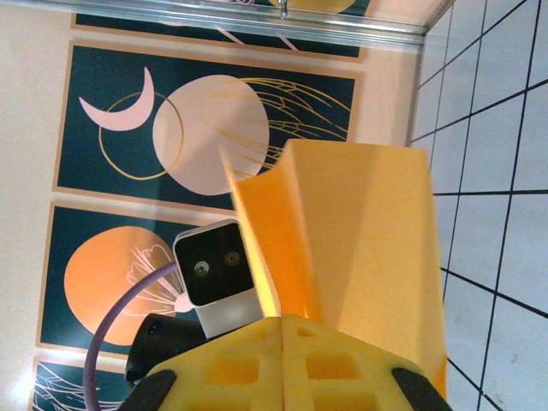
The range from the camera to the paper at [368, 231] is 13.3 centimeters.
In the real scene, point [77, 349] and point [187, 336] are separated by 67.0 centimeters, point to point.
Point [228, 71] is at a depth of 71.4 centimeters.
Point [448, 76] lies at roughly 50.6 centimeters from the camera.
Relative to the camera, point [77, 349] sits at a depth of 76.1 centimeters.
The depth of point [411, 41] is 67.3 centimeters.
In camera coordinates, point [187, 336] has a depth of 25.6 centimeters.
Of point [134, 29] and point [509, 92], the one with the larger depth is point [134, 29].
